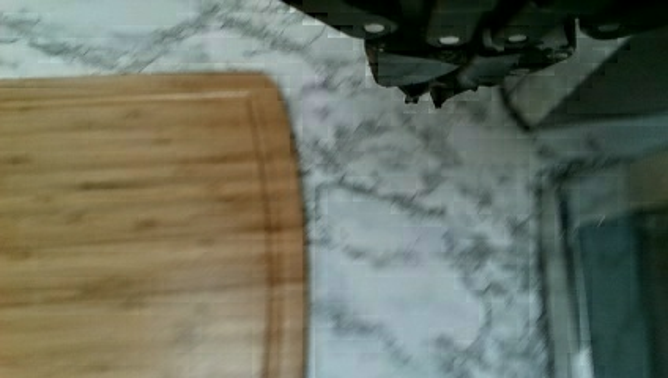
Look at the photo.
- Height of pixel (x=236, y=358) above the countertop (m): 0.02
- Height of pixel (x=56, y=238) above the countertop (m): 0.02
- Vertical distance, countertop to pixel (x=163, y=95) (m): 0.02
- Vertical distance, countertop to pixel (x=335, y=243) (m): 0.00
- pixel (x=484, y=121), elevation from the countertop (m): 0.00
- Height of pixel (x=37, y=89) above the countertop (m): 0.02
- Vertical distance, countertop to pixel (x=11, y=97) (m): 0.02
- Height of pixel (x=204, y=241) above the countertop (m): 0.02
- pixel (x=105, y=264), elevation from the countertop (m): 0.02
